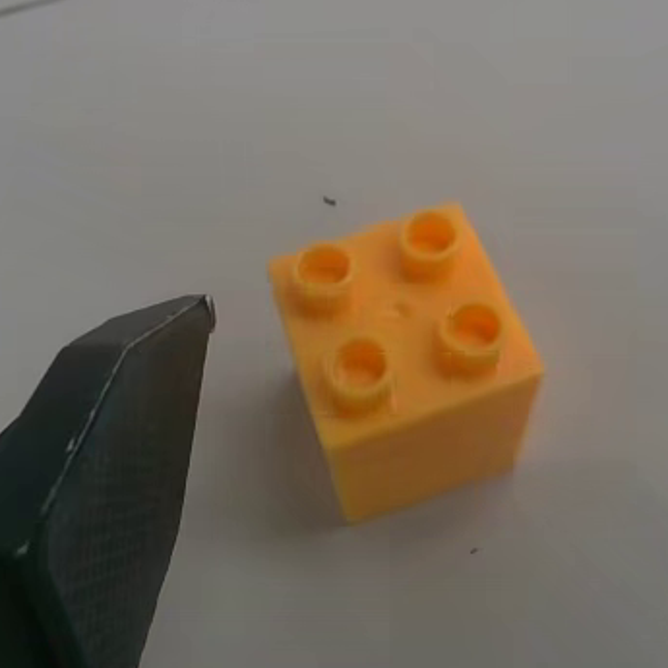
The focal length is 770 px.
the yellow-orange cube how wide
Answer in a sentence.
The yellow-orange cube measures 1.2 in across.

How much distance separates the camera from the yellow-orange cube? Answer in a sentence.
The yellow-orange cube has a depth from the camera of 3.9 in.

